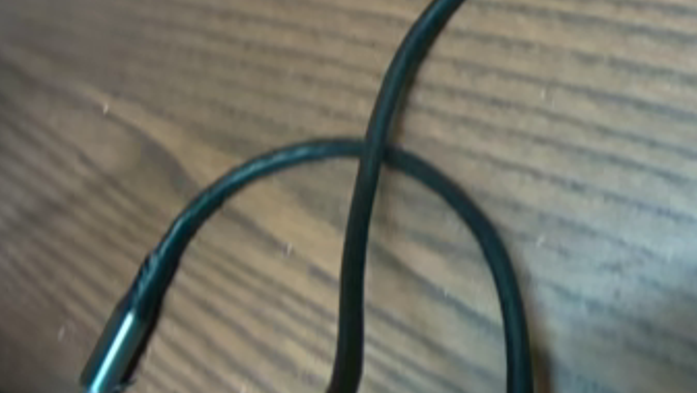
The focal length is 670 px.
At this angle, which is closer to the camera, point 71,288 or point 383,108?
point 383,108

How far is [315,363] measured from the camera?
6.28 inches

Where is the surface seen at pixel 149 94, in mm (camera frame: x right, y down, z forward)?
(-56, -29, 206)

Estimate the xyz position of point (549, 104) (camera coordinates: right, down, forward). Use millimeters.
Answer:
(46, -21, 150)

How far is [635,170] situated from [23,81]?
190 millimetres

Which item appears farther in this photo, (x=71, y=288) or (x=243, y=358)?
(x=71, y=288)

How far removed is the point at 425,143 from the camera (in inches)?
6.39

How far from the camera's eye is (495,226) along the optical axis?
0.486 ft

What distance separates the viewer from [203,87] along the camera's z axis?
0.649 ft

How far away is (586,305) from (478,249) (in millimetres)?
27

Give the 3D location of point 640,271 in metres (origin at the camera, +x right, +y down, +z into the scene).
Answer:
(0.060, 0.016, 0.131)

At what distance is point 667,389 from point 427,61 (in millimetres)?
95

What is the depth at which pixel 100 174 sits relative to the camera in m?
0.206

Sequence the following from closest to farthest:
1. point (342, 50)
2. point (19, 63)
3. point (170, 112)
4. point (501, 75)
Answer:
point (501, 75) → point (342, 50) → point (170, 112) → point (19, 63)

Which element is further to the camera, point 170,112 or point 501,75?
point 170,112

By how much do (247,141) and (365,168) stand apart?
0.123 ft

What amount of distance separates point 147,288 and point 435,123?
87 mm

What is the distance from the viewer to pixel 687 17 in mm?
141

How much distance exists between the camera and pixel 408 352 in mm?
150

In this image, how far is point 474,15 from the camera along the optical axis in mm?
165

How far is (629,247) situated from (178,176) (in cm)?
12.1

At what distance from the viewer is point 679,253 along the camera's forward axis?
0.422ft

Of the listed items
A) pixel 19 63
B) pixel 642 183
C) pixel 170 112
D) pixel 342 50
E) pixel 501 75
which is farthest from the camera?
pixel 19 63
